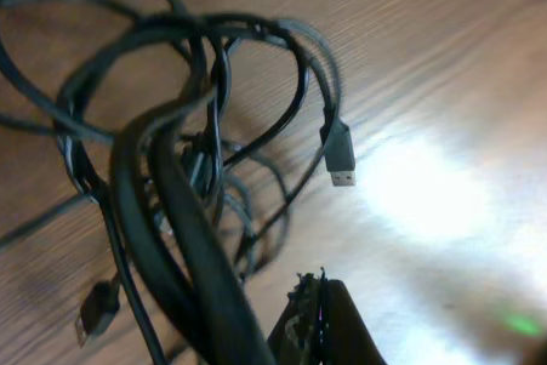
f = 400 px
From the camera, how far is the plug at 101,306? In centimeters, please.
16 cm.
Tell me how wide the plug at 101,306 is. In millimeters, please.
13 mm.
